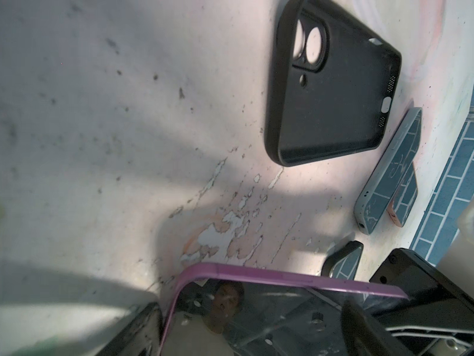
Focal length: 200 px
Question: Tell me whether the black phone case near (328, 120) is left or right of the end effector.
Answer: right

Question: What distance is the black phone case near (328, 120) from the camera at, in cm?
Answer: 13.8

Question: Quick one: in the hand's frame, is the black phone case near (328, 120) up or down from the tool line, and how far, in cm? Count down as positive.
Answer: -6.8

